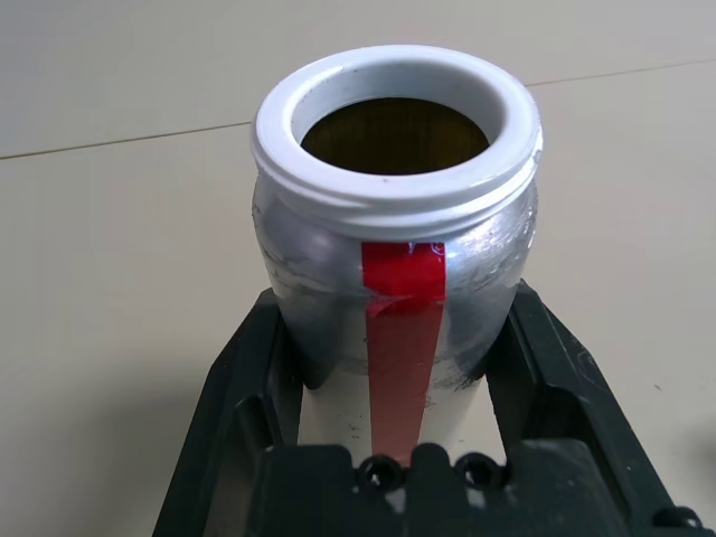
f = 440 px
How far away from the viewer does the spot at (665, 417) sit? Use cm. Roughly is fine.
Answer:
18
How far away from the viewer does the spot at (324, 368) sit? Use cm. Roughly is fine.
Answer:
9
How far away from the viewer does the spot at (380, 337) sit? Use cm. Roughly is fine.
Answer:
8
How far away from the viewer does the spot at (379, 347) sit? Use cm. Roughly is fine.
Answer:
8
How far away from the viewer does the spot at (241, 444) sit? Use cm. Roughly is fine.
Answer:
8
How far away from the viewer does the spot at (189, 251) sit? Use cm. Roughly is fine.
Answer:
25
